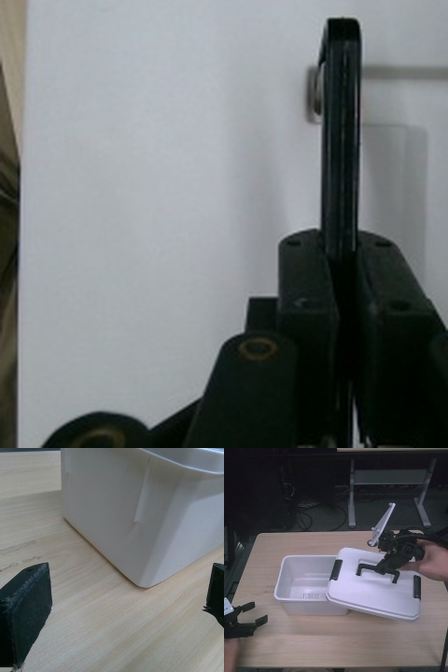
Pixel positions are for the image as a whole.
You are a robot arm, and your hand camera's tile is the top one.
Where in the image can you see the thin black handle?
[342,132]

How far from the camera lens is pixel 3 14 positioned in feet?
1.26

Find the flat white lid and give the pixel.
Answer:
(168, 188)

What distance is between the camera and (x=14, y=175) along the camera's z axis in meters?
0.48

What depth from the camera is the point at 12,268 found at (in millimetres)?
462

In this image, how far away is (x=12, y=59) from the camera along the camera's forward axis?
14.97 inches
